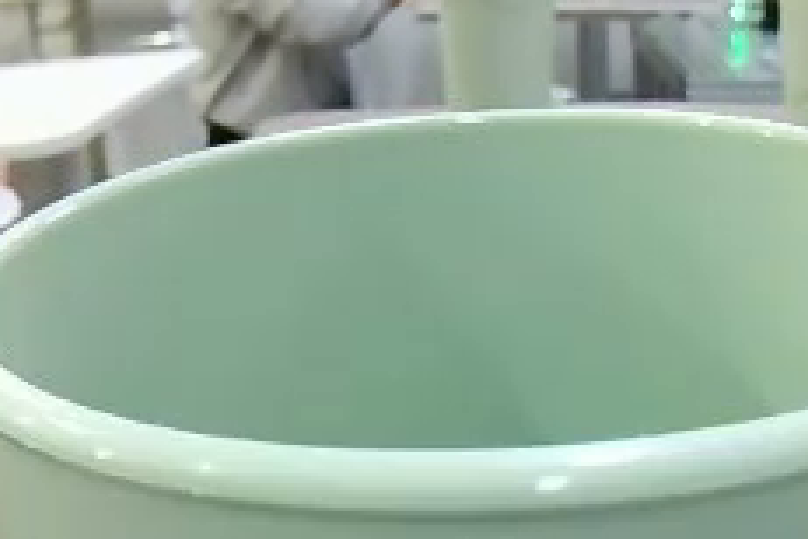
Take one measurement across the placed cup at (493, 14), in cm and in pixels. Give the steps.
Physical size ~ 7.3 cm
Endpoints: (442, 14), (554, 14)
Size in pixels = 554 - 442 = 112 px
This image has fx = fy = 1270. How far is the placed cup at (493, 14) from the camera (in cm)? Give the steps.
Distance from the camera = focal length * physical size / size in pixels = 1270 * 7.3 / 112 = 82.8 cm
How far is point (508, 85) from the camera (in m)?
0.812
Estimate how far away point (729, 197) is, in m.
0.114
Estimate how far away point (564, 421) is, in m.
0.129
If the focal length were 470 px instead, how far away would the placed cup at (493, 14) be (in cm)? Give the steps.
Distance from the camera = focal length * physical size / size in pixels = 470 * 7.3 / 112 = 30.6 cm
